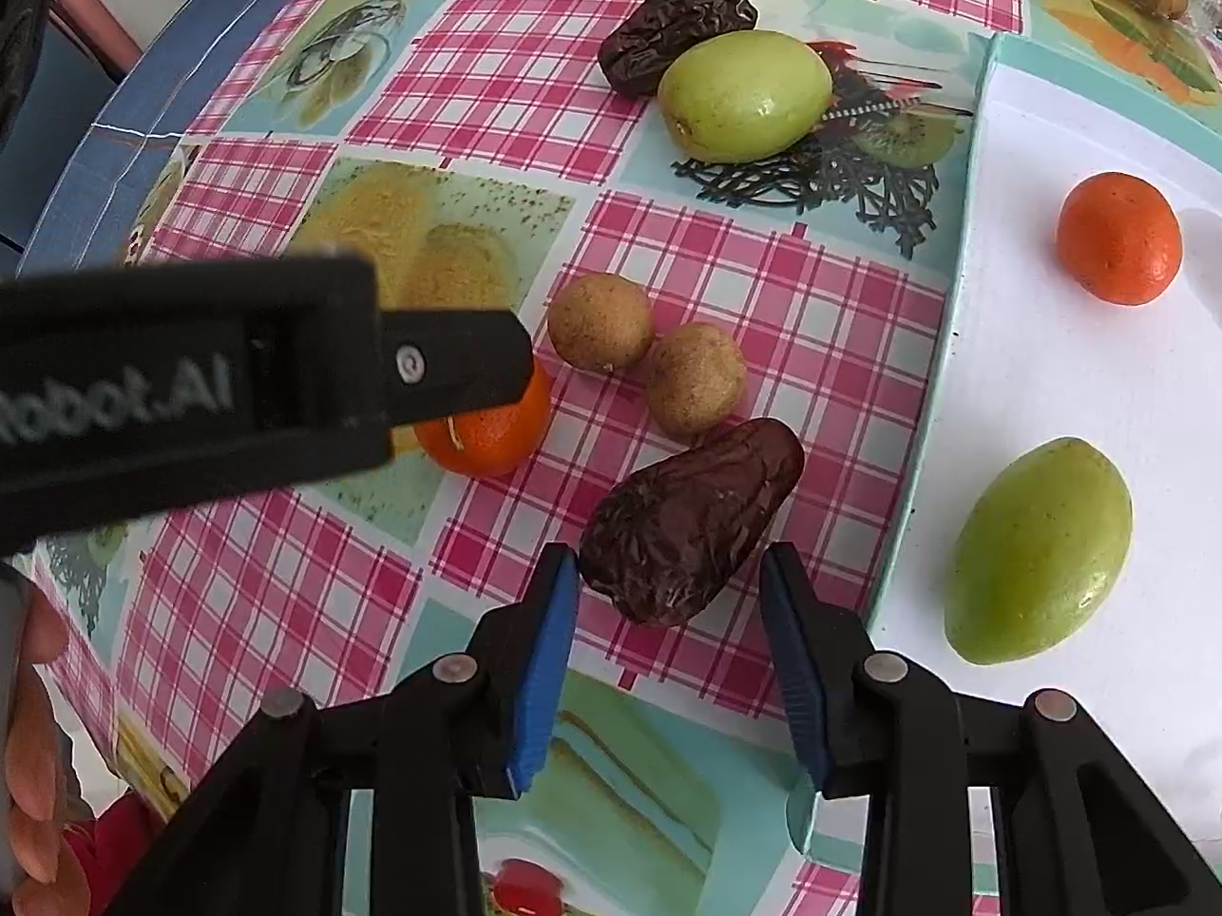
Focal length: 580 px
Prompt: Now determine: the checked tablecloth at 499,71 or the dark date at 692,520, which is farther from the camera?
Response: The checked tablecloth.

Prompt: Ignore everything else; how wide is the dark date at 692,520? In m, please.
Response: The dark date at 692,520: about 0.029 meters.

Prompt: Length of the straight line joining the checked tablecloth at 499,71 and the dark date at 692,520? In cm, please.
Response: 18.5 centimeters or so.

